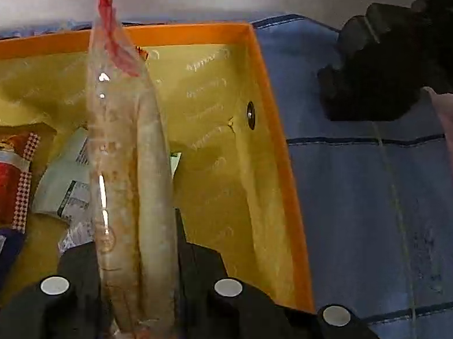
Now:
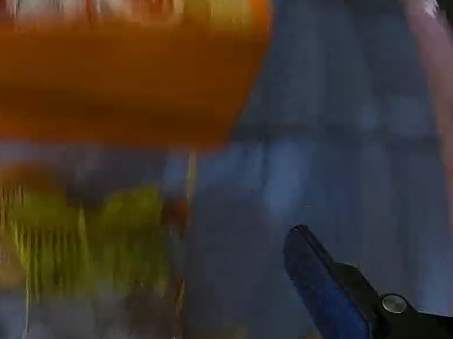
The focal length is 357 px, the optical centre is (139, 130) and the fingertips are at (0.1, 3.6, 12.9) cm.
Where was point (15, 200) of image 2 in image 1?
out of view
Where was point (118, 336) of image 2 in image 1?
out of view
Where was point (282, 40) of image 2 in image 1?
[321, 205]
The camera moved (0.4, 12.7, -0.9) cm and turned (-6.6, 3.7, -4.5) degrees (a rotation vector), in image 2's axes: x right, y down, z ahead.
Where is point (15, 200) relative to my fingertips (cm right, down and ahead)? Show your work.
Match in image 1: out of view, so can't triangulate
Depth by eye ≈ 17.0 cm
Right of the camera ≈ -6.2 cm
Down from the camera ≈ 3.5 cm
From the fingertips = (right, down, depth) - fingertips = (-6.2, 3.5, 17.0) - (0.1, 3.6, 12.9) = (-6.3, -0.1, 4.1) cm
Between the fingers? no
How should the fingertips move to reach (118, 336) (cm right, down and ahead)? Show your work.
Match in image 1: out of view, so can't triangulate
Depth by eye ≈ 13.9 cm
Right of the camera ≈ -0.9 cm
Down from the camera ≈ 9.2 cm
From the fingertips = (right, down, depth) - fingertips = (-0.9, 9.2, 13.9) - (0.1, 3.6, 12.9) = (-1.0, 5.6, 1.0) cm
Between the fingers? no
